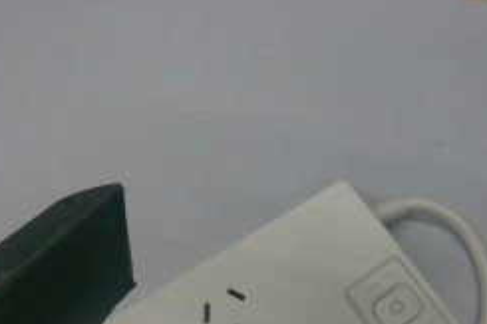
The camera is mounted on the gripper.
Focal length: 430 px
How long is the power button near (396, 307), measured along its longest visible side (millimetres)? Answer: 18mm
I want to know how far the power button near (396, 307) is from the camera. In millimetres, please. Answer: 172mm
